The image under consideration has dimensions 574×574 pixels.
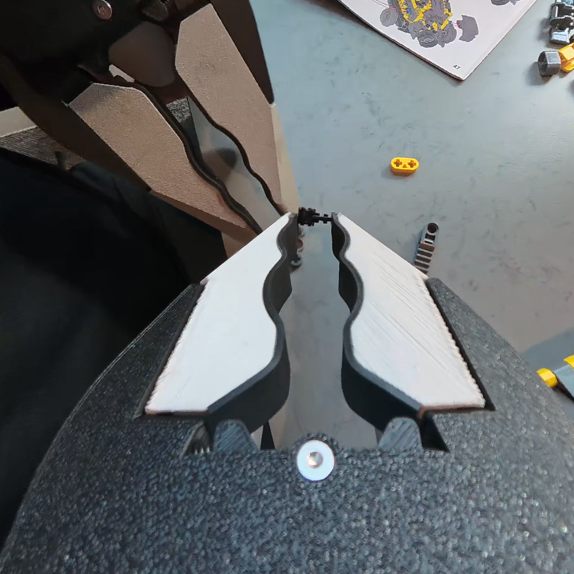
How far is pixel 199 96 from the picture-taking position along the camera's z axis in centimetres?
12.7

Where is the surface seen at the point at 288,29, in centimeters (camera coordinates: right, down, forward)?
(0.1, -17.6, 20.5)

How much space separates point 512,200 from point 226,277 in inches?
6.50

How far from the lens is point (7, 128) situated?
1.000 meters

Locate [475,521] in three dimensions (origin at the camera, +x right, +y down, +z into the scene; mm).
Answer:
(26, 32, 47)

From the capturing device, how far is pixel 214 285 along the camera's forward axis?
0.097 m

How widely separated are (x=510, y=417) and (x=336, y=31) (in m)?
0.242

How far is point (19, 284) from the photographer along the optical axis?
0.160 meters

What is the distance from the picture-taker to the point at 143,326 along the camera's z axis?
0.683ft

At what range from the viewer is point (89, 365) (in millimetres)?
174

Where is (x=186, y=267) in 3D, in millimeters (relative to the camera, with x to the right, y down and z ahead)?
(-83, -19, 285)

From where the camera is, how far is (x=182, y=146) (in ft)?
0.444

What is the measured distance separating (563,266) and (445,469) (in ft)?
0.541

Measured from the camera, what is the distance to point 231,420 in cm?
6.4

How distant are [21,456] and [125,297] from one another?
84mm

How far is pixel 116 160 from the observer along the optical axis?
0.135 meters
